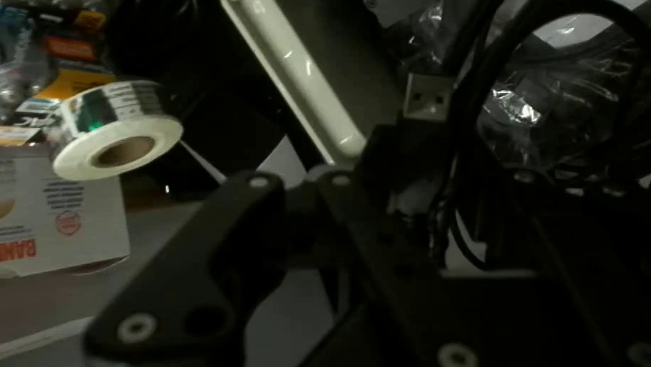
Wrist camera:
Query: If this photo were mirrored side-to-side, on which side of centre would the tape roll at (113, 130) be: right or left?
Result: Right
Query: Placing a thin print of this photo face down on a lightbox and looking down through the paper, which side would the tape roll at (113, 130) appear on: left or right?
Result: Right
